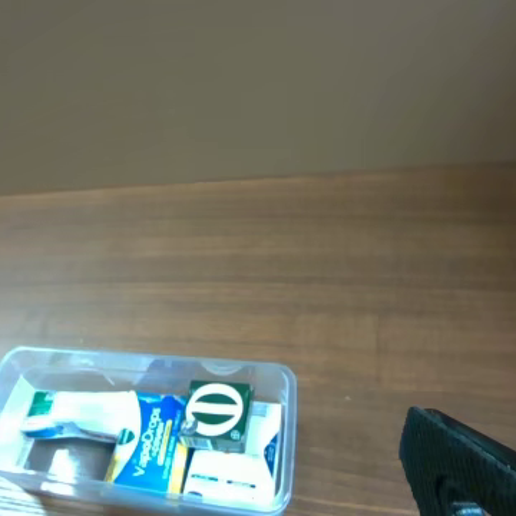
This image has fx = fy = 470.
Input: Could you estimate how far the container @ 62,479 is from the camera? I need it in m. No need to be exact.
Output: About 0.46m.
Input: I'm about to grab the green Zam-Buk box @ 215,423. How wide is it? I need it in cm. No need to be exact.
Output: About 6cm.
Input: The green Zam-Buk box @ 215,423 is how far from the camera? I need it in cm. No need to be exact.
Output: About 44cm.
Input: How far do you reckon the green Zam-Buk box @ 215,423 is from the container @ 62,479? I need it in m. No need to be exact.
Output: About 0.17m.
